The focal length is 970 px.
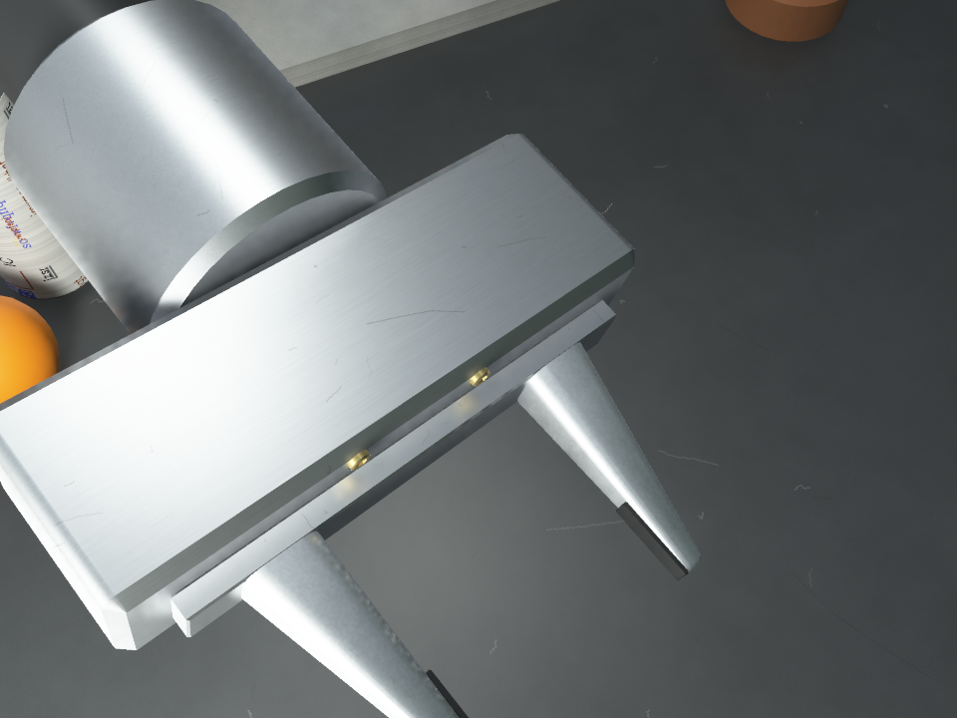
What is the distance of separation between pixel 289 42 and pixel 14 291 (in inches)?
8.39

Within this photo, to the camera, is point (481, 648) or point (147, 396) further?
point (481, 648)

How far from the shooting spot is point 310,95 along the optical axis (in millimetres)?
578

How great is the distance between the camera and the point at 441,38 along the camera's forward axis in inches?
23.66

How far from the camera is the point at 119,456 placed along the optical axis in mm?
182

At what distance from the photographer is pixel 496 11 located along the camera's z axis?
60.3cm

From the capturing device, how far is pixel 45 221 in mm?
226

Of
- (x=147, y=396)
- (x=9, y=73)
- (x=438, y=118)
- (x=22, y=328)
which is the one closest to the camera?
(x=147, y=396)

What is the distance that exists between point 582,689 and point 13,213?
0.333 m

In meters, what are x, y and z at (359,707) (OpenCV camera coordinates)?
(-0.051, 0.149, 0.412)

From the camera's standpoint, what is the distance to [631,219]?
21.14 inches

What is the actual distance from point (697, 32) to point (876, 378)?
0.253 meters

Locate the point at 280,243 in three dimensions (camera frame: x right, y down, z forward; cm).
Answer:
(-4.3, -2.5, 21.1)

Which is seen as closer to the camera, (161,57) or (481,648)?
(161,57)

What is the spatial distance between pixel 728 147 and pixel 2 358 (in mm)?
401

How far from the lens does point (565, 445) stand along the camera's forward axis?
0.747 ft

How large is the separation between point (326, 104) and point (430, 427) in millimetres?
407

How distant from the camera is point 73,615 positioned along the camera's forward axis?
16.88 inches

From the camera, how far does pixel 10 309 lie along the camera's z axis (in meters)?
0.445

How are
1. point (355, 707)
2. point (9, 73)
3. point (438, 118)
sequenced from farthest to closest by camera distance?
point (438, 118), point (355, 707), point (9, 73)

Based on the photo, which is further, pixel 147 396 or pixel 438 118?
pixel 438 118

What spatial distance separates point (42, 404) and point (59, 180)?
56 millimetres

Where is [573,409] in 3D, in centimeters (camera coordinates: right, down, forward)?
(2.2, 1.2, 22.3)
